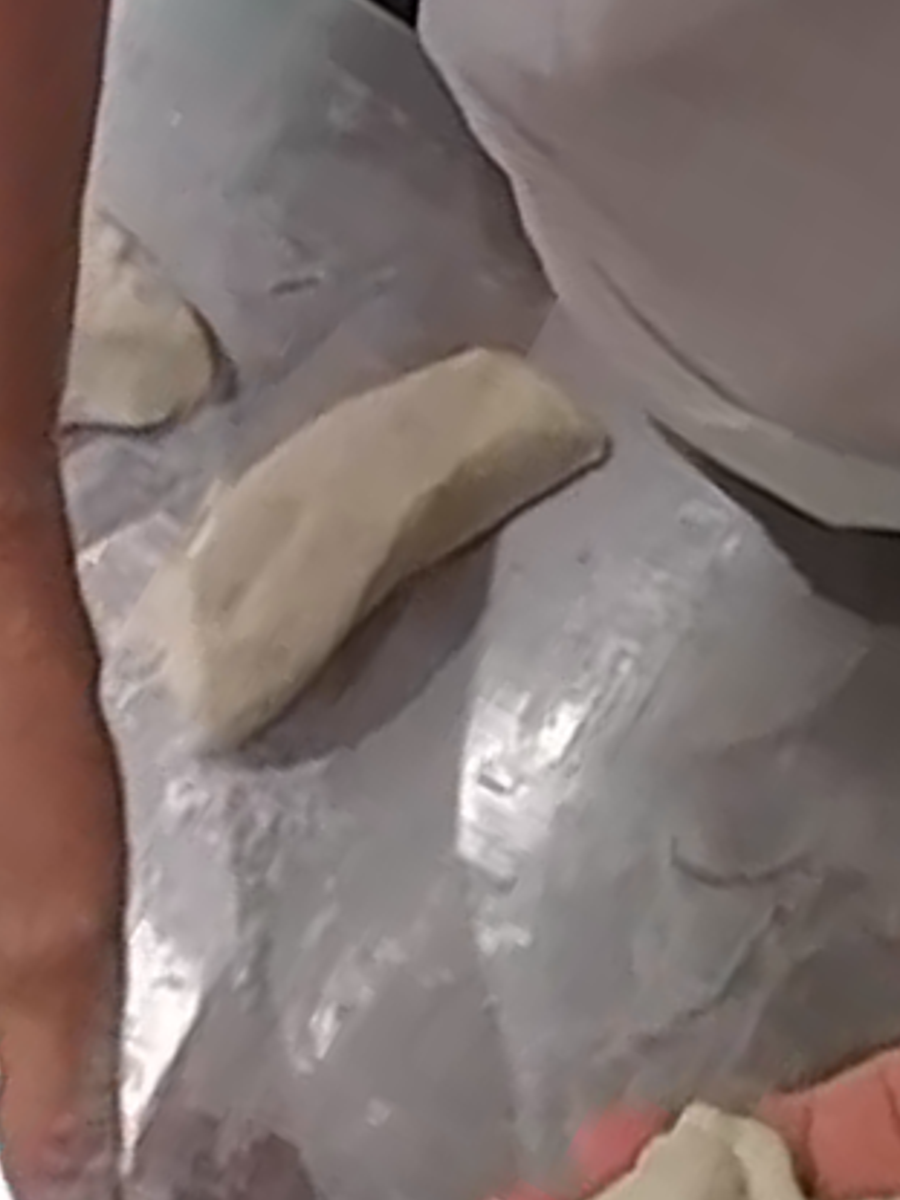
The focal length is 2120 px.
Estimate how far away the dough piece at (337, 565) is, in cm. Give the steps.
Edge pixels: (166, 685), (552, 378)
True size ≈ 14.2 cm
Size in pixels = √((552 - 166)² + (685 - 378)²) = 493 px
Depth = focal length · true size / size in pixels = 2120 · 14.2 / 493 = 61.1 cm
